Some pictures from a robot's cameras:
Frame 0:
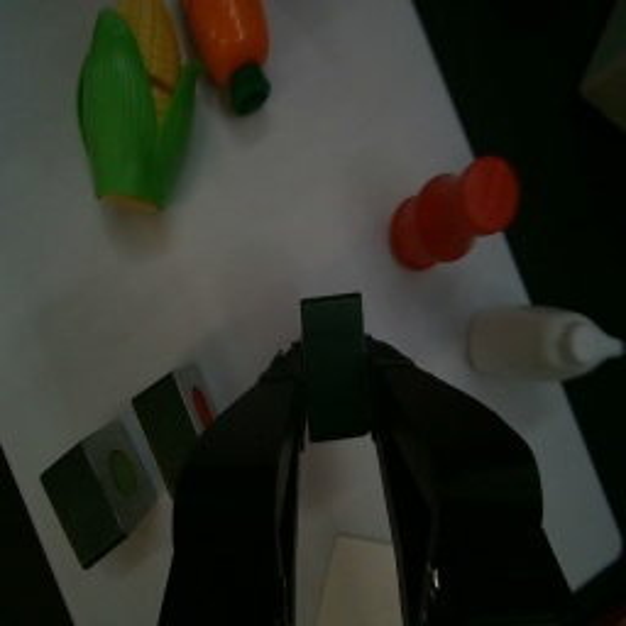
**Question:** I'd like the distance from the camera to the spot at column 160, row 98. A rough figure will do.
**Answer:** 175 mm

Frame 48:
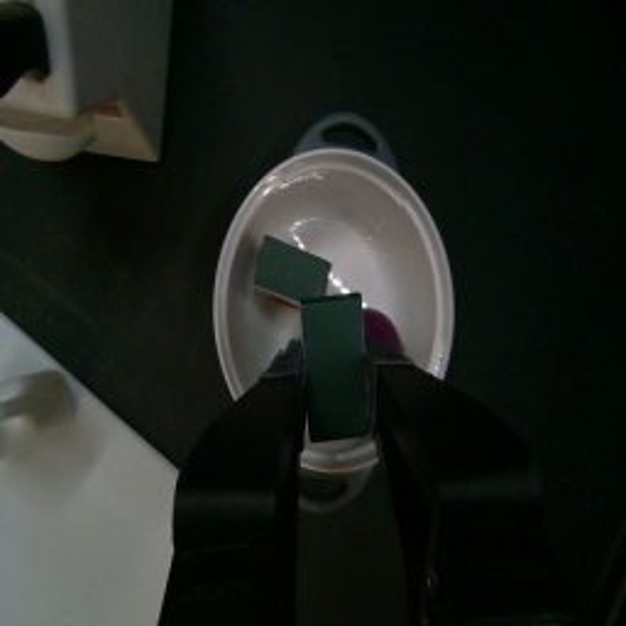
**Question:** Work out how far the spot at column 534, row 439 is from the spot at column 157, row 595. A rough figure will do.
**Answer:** 234 mm

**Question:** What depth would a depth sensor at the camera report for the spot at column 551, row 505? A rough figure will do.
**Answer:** 239 mm

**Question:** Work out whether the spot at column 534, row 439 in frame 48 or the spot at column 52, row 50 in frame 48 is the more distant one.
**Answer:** the spot at column 534, row 439 in frame 48

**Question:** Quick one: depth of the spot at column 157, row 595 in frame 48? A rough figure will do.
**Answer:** 212 mm

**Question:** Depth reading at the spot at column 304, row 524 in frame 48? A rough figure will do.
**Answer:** 224 mm

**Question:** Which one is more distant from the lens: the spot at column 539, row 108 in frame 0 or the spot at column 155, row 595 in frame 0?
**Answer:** the spot at column 539, row 108 in frame 0

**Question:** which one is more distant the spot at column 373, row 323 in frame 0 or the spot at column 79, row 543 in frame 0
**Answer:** the spot at column 373, row 323 in frame 0

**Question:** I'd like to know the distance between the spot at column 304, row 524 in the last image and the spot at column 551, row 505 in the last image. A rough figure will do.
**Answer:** 156 mm

